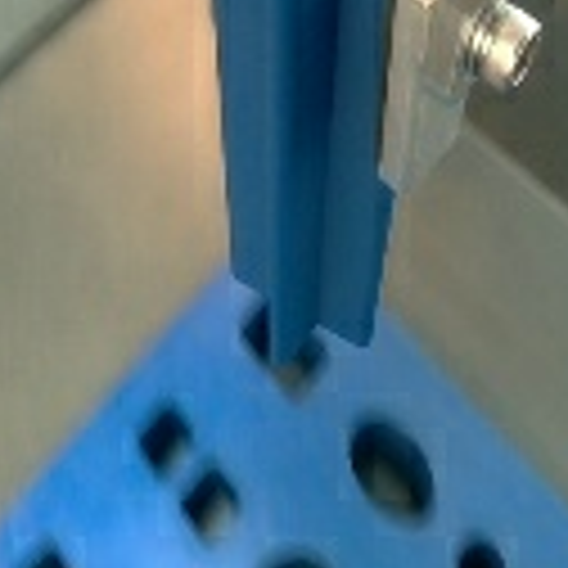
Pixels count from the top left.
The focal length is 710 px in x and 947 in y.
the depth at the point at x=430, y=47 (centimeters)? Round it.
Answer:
Roughly 11 cm.
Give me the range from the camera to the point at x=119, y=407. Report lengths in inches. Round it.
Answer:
Around 14 in.
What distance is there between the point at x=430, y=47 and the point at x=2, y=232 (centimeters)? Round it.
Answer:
~41 cm
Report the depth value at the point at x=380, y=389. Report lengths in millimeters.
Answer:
About 356 mm from the camera.
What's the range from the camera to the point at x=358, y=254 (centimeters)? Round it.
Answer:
It's 16 cm away.
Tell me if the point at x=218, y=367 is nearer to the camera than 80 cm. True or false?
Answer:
True.
